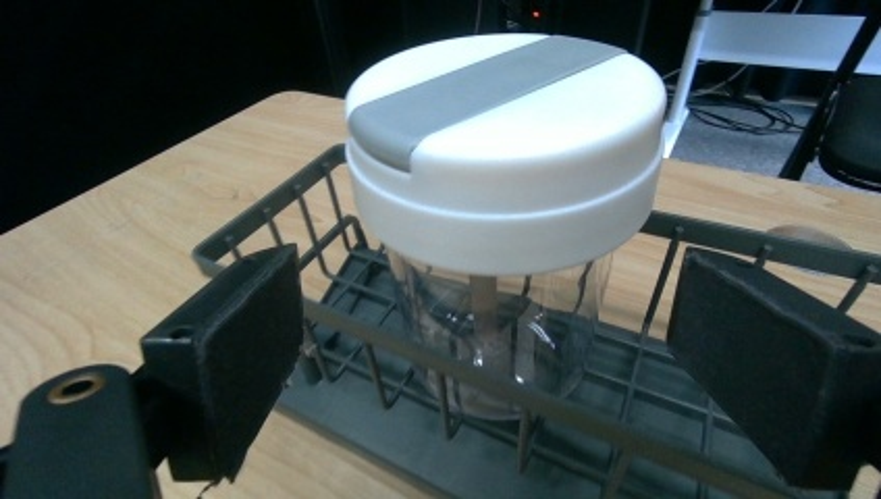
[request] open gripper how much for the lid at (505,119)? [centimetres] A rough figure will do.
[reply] Side to side, the width of the lid at (505,119) is about 7cm.
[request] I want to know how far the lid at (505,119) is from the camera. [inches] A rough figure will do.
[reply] In camera coordinates, the lid at (505,119) has a depth of 4in.
